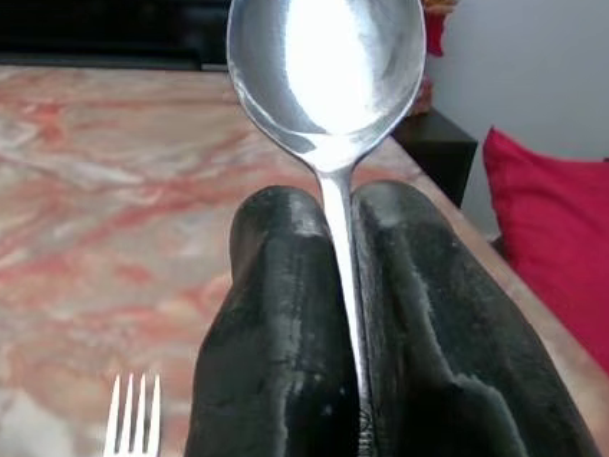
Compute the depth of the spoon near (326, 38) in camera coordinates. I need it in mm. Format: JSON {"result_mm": 119}
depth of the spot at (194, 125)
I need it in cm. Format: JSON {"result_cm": 62.5}
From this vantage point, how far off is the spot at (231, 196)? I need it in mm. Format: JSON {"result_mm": 477}
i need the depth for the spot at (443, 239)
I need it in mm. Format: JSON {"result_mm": 80}
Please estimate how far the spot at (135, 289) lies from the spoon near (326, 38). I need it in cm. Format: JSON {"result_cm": 26.4}
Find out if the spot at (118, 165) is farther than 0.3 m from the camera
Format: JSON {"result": true}
